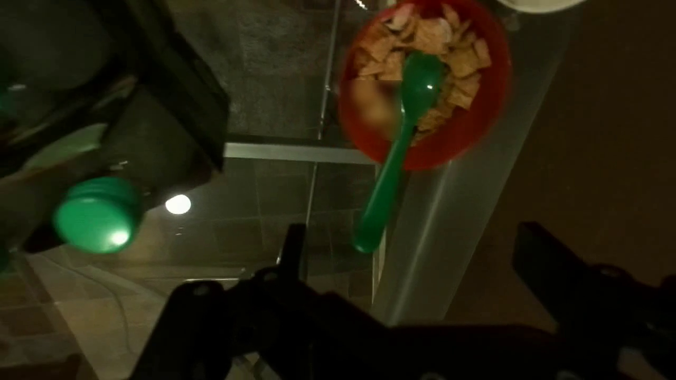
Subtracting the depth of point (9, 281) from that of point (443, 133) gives -96.9 cm.
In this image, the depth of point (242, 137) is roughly 33.7 cm.
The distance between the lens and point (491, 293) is 52.2 cm.
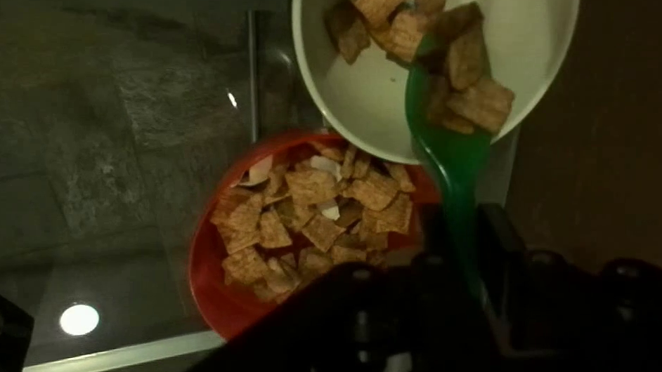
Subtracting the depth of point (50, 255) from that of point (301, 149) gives -86.0 cm.
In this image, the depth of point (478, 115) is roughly 16.5 cm.
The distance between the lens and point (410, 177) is 24.4 cm.
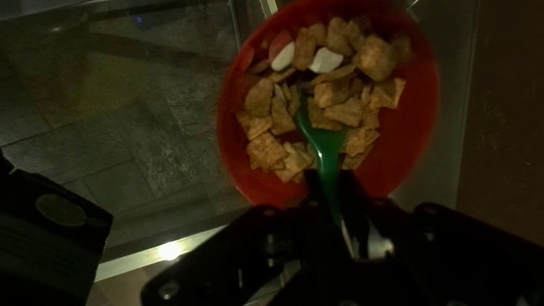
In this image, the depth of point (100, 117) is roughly 88.4 cm.
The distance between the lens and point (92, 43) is 80.7 cm.
